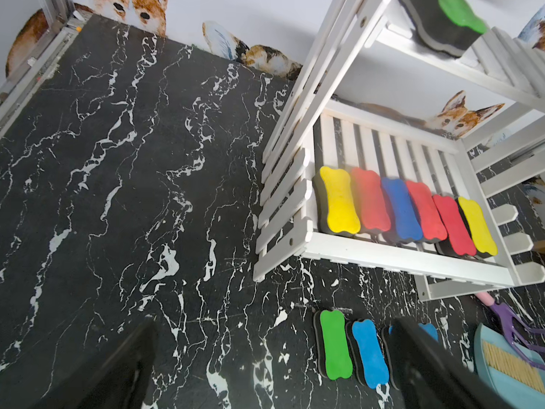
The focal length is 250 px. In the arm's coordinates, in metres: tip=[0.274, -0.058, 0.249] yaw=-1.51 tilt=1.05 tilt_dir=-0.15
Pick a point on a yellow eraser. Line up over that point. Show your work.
Yellow eraser: pixel (480, 235)
Where the gripper would land: (206, 343)
Error right in the picture ≈ 0.295 m
Error up in the picture ≈ 0.102 m
Picture right, in the arm's axes = (cos(yaw), sin(yaw)) = (cos(-1.51), sin(-1.51)) = (0.061, -0.998)
Picture up, in the arm's axes = (-sin(yaw), cos(yaw)) = (0.998, 0.061)
Move = error right × picture right + error up × picture up = 0.295 × (0.061, -0.998) + 0.102 × (0.998, 0.061) = (0.120, -0.288) m
Target = tip + move = (0.274, -0.058) + (0.120, -0.288) = (0.394, -0.346) m
Length of the move = √(0.120² + (-0.288)²) = 0.312 m
Already lined up (within 0.02 m)? 0.312 ≥ 0.02, so no
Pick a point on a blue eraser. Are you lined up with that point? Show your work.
Blue eraser: pixel (362, 327)
Where the gripper would land: (206, 343)
Error right in the picture ≈ 0.205 m
Error up in the picture ≈ 0.017 m
Picture right, in the arm's axes = (cos(yaw), sin(yaw)) = (cos(-1.51), sin(-1.51)) = (0.061, -0.998)
Picture up, in the arm's axes = (-sin(yaw), cos(yaw)) = (0.998, 0.061)
Move = error right × picture right + error up × picture up = 0.205 × (0.061, -0.998) + 0.017 × (0.998, 0.061) = (0.029, -0.204) m
Target = tip + move = (0.274, -0.058) + (0.029, -0.204) = (0.303, -0.262) m
Length of the move = √(0.029² + (-0.204)²) = 0.206 m
Lined up (within 0.02 m)? 0.206 ≥ 0.02, so no
